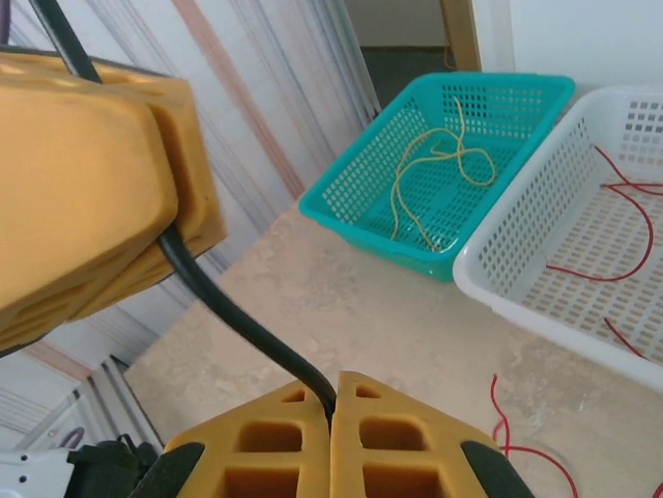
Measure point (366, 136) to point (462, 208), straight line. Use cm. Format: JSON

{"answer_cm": 18.9}

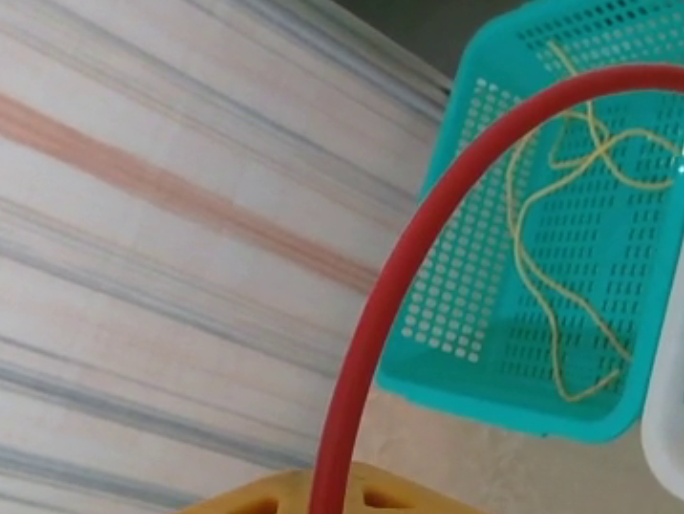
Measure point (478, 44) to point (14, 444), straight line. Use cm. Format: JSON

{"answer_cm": 57.4}

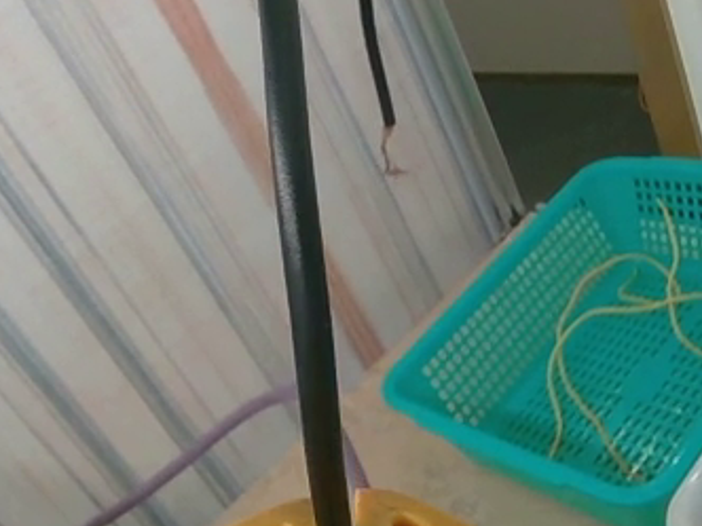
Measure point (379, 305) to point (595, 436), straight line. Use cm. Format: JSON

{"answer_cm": 34.7}

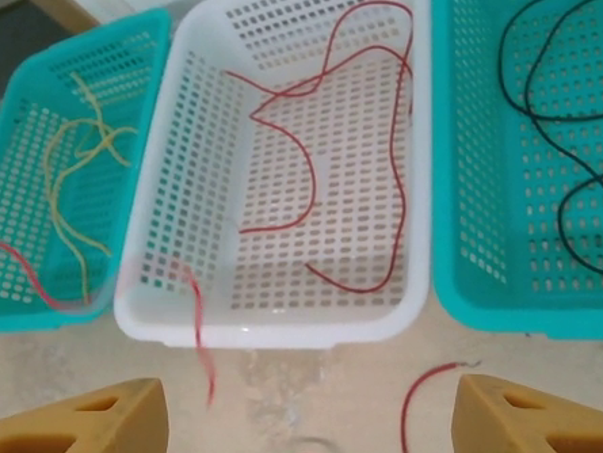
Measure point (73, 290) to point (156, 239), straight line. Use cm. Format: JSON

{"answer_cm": 21.1}

